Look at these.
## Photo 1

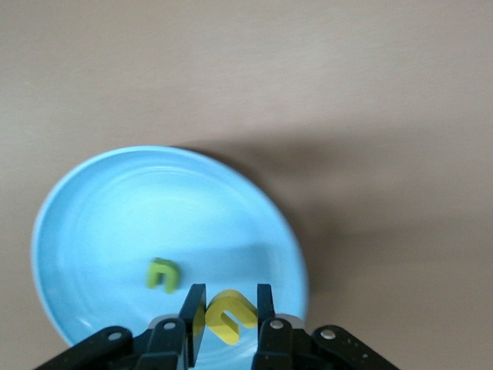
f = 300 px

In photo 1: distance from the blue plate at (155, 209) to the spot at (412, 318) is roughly 0.204 m
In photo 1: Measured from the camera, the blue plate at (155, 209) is 0.212 m away.
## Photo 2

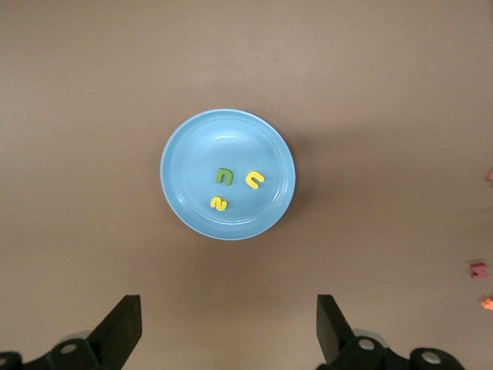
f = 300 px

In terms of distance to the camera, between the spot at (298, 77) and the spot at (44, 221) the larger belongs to the spot at (44, 221).
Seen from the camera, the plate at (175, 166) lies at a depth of 0.447 m.
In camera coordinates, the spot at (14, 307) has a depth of 0.558 m.
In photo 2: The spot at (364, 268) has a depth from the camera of 0.490 m.
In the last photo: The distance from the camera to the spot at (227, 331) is 0.543 m.
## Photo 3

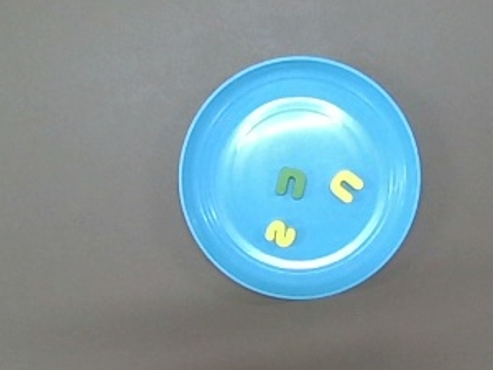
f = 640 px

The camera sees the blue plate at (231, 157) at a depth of 0.541 m.
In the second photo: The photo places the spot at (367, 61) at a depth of 0.402 m.
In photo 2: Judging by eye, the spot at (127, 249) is 0.508 m from the camera.
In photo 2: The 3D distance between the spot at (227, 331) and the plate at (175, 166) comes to 0.317 m.
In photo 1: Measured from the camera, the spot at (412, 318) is 0.218 m away.
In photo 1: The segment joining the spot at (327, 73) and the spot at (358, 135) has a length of 0.044 m.
